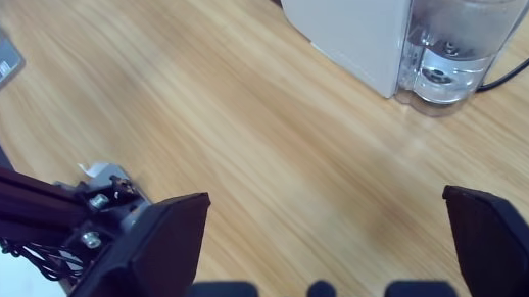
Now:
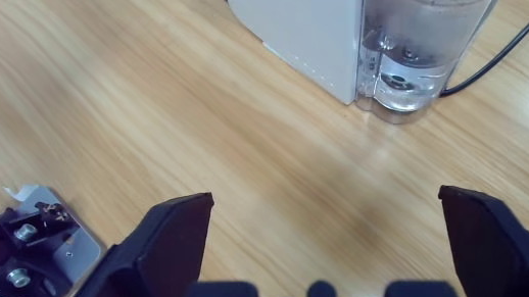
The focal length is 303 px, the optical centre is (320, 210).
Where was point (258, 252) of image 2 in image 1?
[301, 229]
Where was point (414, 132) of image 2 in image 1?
[450, 124]
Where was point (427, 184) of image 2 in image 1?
[461, 172]
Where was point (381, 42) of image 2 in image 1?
[423, 39]
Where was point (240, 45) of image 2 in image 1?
[290, 44]
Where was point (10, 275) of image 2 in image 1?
[84, 236]
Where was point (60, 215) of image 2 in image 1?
[130, 188]
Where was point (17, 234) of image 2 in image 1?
[92, 201]
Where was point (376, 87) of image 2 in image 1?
[416, 81]
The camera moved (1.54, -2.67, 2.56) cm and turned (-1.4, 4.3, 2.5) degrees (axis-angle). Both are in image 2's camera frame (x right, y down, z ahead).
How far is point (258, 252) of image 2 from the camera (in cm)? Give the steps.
In image 1: (301, 229)
Lens distortion: small
With the camera's turn undone = (301, 229) rotated by (1.4, -4.3, -2.5) degrees = (279, 223)
Shift in y = 223 − 252 = -29 px
Pixels from centre = 223 − 210 = 13 px
Depth = (focal length × move down − pixels from centre × move ahead) ÷ shift = (303 × (-2.67) − 13 × 2.56) ÷ (-29) = (-809.01 − 33.28) ÷ (-29) = -842.29 ÷ (-29) = 29.0 cm
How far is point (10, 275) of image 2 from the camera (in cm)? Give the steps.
In image 1: (84, 236)
Lens distortion: too large to triangulate
Estimated depth ≈ 25.7 cm
